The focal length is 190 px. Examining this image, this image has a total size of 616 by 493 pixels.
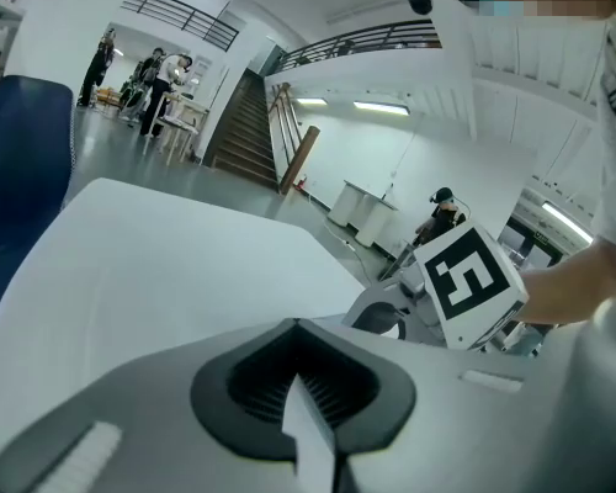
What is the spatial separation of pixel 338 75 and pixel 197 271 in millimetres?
4142

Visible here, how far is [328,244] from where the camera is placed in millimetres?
2050

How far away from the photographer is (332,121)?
3.984 m

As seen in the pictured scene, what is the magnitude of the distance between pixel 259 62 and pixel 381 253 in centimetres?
810.5

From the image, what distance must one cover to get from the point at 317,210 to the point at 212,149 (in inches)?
81.60

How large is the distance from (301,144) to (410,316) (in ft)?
10.472

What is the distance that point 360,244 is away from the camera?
292.6 centimetres

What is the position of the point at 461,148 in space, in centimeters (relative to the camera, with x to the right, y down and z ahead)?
(249.2, -148.5, 227.8)

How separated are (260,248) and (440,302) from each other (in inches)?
13.27

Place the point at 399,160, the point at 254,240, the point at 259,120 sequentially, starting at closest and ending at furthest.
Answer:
the point at 254,240, the point at 399,160, the point at 259,120

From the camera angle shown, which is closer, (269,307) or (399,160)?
(269,307)

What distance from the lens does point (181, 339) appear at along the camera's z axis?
0.157 meters

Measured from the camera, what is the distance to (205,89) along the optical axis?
246.4 centimetres

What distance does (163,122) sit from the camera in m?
1.253

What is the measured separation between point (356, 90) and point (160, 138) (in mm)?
3668

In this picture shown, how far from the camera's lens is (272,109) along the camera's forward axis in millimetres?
3810

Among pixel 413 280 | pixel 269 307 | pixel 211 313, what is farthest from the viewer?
pixel 269 307

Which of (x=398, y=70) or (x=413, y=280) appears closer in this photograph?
(x=413, y=280)

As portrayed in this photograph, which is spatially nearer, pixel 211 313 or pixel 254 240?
pixel 211 313

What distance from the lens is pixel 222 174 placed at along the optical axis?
222.8cm

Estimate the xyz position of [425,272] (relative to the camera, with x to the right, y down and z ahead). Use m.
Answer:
(0.104, 0.025, 0.152)

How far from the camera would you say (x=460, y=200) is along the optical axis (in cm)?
235.5

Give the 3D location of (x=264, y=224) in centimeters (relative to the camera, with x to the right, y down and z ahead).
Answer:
(-12.2, -6.0, 50.7)
